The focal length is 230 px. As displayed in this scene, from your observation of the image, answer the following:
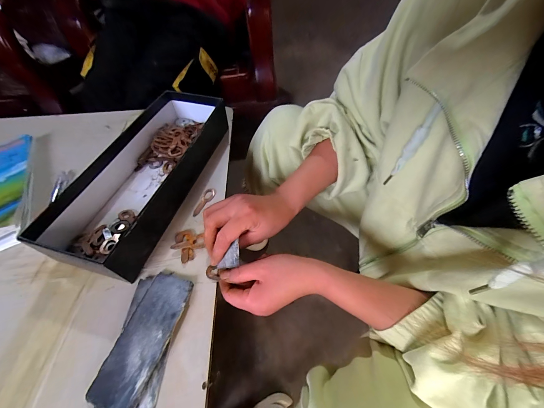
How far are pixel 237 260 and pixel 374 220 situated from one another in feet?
0.728

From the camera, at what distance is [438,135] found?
25.0 centimetres

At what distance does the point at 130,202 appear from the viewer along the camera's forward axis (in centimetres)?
37.7

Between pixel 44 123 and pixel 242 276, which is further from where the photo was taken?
pixel 44 123

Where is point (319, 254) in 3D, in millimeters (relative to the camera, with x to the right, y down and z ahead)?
(163, 174, 806)

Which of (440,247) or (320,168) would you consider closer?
(440,247)

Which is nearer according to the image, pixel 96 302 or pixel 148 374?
pixel 148 374

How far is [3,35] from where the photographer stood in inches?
28.30

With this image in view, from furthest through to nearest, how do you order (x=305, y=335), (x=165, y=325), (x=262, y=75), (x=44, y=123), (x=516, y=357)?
1. (x=262, y=75)
2. (x=305, y=335)
3. (x=44, y=123)
4. (x=165, y=325)
5. (x=516, y=357)

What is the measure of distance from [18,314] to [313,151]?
45.5 centimetres

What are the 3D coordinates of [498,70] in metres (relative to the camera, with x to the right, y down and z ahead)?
(0.169, -0.099, 0.175)

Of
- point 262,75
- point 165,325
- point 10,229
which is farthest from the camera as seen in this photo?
point 262,75

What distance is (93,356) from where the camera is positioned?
254 millimetres

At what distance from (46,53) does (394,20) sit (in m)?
1.351

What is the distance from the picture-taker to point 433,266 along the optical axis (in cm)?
29.0

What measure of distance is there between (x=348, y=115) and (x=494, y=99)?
0.632 ft

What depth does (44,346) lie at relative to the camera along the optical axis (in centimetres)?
26.4

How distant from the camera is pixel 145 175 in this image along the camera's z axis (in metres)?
0.411

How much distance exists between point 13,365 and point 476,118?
518mm

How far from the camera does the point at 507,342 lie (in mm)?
205

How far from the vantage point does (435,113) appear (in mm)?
234

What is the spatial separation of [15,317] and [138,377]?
18.6 cm

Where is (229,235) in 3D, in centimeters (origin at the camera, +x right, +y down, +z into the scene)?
(-5.3, 3.9, 29.1)
